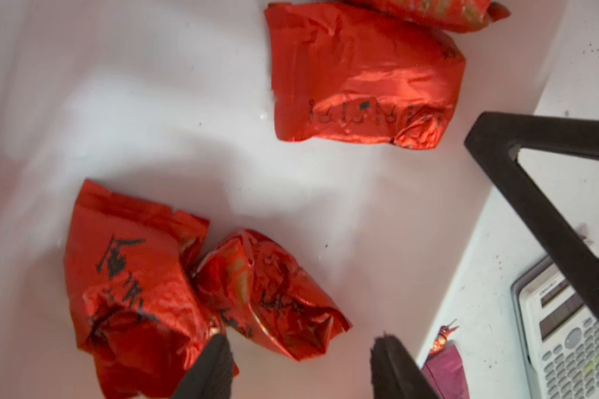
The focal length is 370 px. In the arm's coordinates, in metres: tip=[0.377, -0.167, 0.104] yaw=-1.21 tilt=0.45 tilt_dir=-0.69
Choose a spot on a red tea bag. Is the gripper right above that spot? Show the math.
Red tea bag: pixel (250, 281)
Spot straight below the gripper: (239, 241)
Error right in the picture ≈ 0.001 m
Error up in the picture ≈ -0.011 m
Picture right, in the arm's axes = (cos(yaw), sin(yaw)) = (cos(-1.21), sin(-1.21)) = (0.353, -0.936)
Picture up, in the arm's axes = (-sin(yaw), cos(yaw)) = (0.936, 0.353)
Move = error right · picture right + error up · picture up = 0.001 · (0.353, -0.936) + (-0.011) · (0.936, 0.353) = (-0.010, -0.005) m
Target = tip + move = (0.377, -0.167) + (-0.010, -0.005) = (0.367, -0.172) m
Distance to move = √((-0.010)² + (-0.005)²) = 0.011 m
Lined up (within 0.02 m)? 0.011 < 0.02, so yes
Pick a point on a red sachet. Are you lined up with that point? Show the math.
Red sachet: pixel (366, 72)
Spot straight below the gripper: (239, 241)
Error right in the picture ≈ 0.050 m
Error up in the picture ≈ 0.065 m
Picture right, in the arm's axes = (cos(yaw), sin(yaw)) = (cos(-1.21), sin(-1.21)) = (0.353, -0.936)
Picture up, in the arm's axes = (-sin(yaw), cos(yaw)) = (0.936, 0.353)
Move = error right · picture right + error up · picture up = 0.050 · (0.353, -0.936) + 0.065 · (0.936, 0.353) = (0.078, -0.024) m
Target = tip + move = (0.377, -0.167) + (0.078, -0.024) = (0.455, -0.191) m
Distance to move = √(0.078² + (-0.024)²) = 0.082 m
Lined up (within 0.02 m)? 0.082 ≥ 0.02, so no
